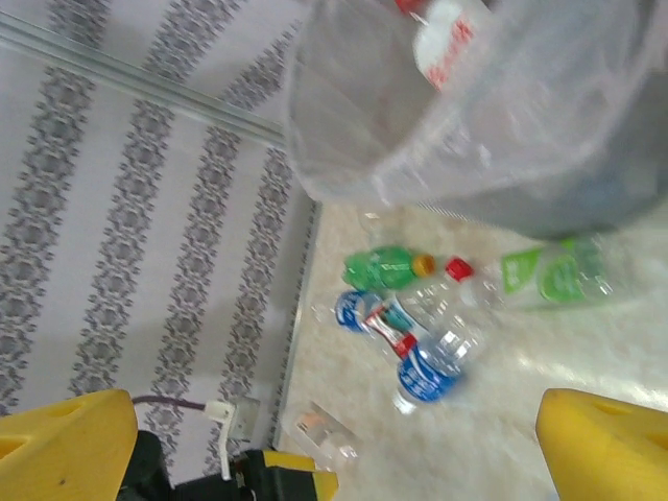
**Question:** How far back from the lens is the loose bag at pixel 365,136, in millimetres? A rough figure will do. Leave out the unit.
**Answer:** 404

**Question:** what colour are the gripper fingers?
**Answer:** The gripper fingers are yellow.

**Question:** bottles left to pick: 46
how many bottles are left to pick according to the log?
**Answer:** 46 bottles

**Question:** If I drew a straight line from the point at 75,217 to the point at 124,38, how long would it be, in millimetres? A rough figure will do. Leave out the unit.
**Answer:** 302

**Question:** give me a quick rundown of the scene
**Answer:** Several plastic bottles are lying on a pale, shiny floor next to a bin with a translucent liner. A wall with patterned stripes is on the left, with a white plug and cable near the bottom.

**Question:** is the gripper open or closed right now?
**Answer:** It's open, with a wide gap between the two fingers.

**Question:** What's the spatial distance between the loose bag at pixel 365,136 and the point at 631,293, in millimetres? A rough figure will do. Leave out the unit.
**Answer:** 284

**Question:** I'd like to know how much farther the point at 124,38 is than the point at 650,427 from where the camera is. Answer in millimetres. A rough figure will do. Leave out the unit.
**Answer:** 549

